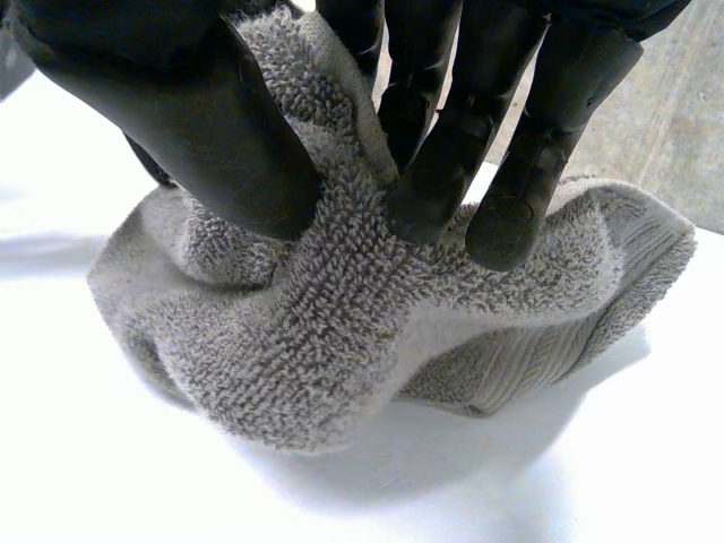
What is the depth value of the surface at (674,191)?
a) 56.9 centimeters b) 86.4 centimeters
a) 56.9 centimeters

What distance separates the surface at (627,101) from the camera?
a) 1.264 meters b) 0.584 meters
b) 0.584 meters

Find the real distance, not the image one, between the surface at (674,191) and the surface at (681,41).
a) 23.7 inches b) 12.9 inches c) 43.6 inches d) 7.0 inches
d) 7.0 inches

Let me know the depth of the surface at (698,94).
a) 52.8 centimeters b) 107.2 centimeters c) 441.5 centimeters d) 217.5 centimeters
a) 52.8 centimeters

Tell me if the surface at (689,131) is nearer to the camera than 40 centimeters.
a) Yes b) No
b) No

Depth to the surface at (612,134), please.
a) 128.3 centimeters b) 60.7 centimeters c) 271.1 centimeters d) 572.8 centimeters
b) 60.7 centimeters

